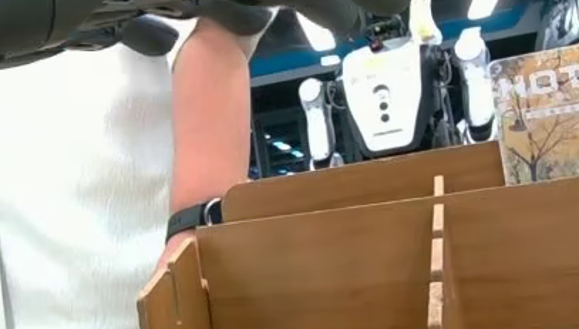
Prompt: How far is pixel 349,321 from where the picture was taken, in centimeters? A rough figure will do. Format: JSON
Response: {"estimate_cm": 21}

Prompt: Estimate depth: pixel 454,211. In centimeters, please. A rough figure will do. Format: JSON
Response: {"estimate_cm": 20}

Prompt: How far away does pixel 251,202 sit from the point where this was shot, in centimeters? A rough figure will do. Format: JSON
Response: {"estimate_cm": 25}

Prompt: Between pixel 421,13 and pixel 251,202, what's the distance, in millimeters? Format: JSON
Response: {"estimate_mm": 2119}

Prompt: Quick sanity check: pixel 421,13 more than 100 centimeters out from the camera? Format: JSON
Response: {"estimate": true}

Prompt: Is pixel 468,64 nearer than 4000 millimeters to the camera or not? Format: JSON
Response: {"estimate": true}

